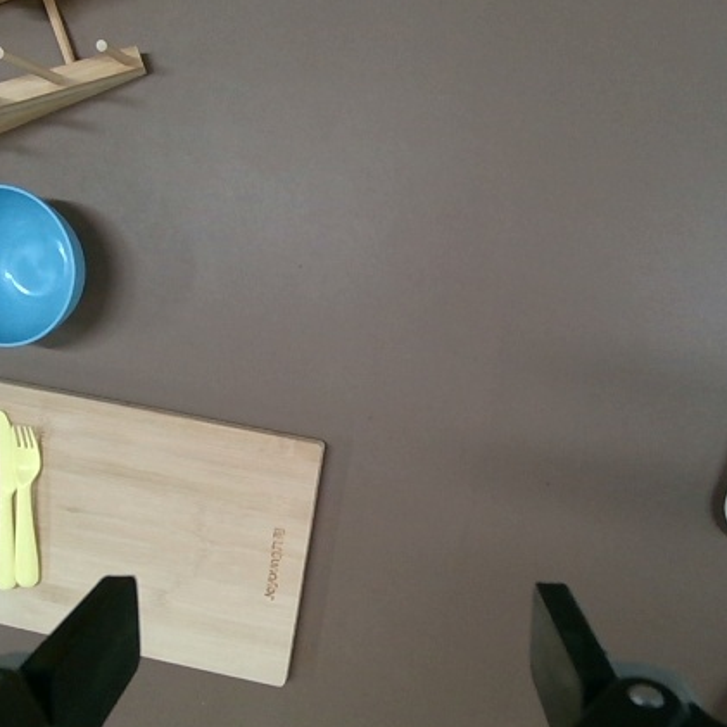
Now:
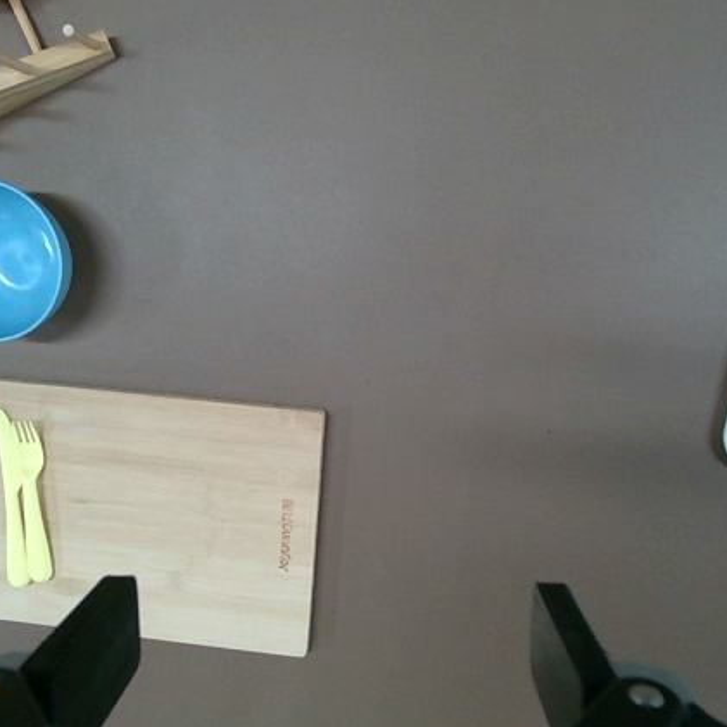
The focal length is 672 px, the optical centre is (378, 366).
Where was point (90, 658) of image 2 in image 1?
on the gripper
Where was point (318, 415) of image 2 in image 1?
[317, 446]
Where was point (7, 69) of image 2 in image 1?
[38, 79]
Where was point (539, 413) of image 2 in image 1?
[540, 464]
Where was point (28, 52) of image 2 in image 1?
[60, 62]
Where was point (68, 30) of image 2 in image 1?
[101, 45]
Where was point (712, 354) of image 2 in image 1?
[720, 420]
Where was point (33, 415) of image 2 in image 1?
[34, 420]
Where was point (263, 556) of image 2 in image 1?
[250, 582]
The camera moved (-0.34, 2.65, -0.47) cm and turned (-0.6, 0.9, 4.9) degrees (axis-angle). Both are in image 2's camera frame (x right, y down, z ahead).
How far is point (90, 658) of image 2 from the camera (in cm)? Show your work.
Match in image 1: it moves with the camera, so can't triangulate
Depth by eye ≈ 12.5 cm
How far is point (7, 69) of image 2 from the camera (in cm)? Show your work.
Match in image 1: (38, 79)
Lens distortion: small
Corrected for the turn = (38, 79) rotated by (0.6, -0.9, -4.9) degrees = (-1, 99)
Parallax in y = 99 - 69 = 30 px
Pixels from centre = 99 - 366 = -267 px
Depth = (focal length · move down - pixels from centre · move ahead) / parallax = (672 · 2.65 - (-267) · (-0.47)) / 30 = (1780.8 - 125.49) / 30 = 1655.31 / 30 = 55.2 cm
